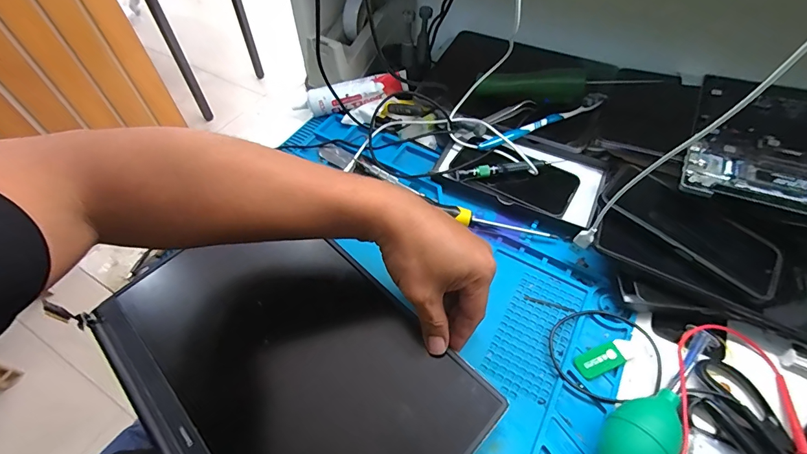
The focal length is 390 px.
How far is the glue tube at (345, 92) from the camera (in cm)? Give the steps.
Endpoints: (293, 109), (405, 83)
Physical size ≈ 16.5 cm
Size in pixels = √((405 − 293)² + (109 − 83)²) = 115 px
Distance from the camera = focal length × physical size ÷ size in pixels = 390 × 16.5 ÷ 115 = 56.0 cm
